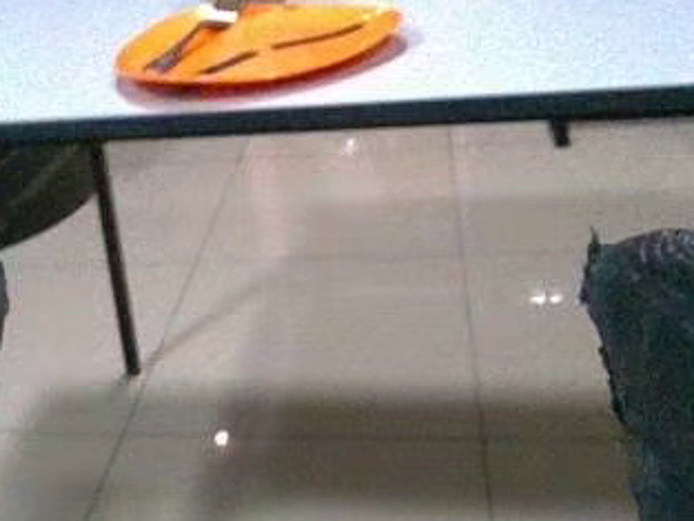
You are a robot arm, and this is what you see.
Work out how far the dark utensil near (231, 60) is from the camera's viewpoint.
Approx. 0.619 metres.
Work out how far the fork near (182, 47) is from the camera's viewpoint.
Approx. 0.671 metres.
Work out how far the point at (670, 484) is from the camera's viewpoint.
Approx. 0.091 metres.
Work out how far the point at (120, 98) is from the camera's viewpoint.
Approx. 0.613 metres.
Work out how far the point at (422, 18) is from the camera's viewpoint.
Approx. 0.693 metres.
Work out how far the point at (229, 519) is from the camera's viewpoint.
Approx. 1.120 metres.
